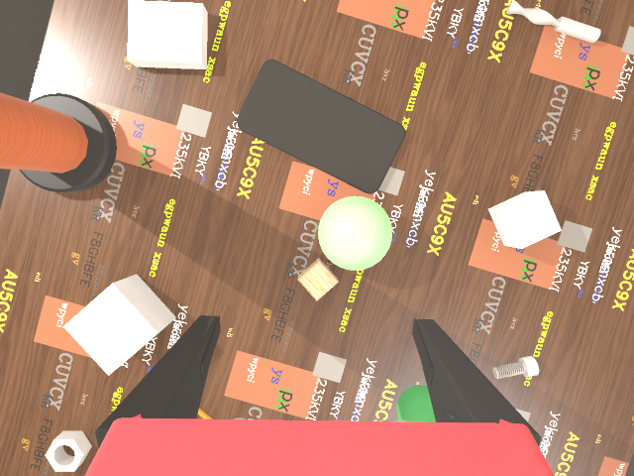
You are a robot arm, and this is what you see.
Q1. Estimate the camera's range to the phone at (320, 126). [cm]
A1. 43.2 centimetres

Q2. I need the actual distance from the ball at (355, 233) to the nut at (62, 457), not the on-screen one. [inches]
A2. 14.3 inches

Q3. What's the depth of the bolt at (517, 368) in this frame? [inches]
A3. 17.5 inches

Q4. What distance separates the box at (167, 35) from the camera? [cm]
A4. 41.1 centimetres

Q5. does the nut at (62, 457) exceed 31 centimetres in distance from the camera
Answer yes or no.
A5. Yes

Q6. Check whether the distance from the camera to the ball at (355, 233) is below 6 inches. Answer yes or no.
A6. No

